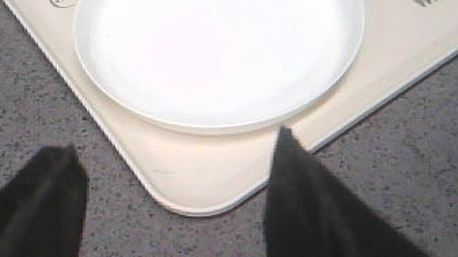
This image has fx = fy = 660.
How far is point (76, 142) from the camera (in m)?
0.389
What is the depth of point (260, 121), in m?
0.369
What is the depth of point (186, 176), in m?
0.364
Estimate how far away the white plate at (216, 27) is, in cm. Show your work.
True size ≈ 18.1 cm
Edge pixels: (73, 27), (362, 27)
Apparent size = 362 - 73 = 289 px
Depth = focal length * true size / apparent size = 660 * 18.1 / 289 = 41.3 cm
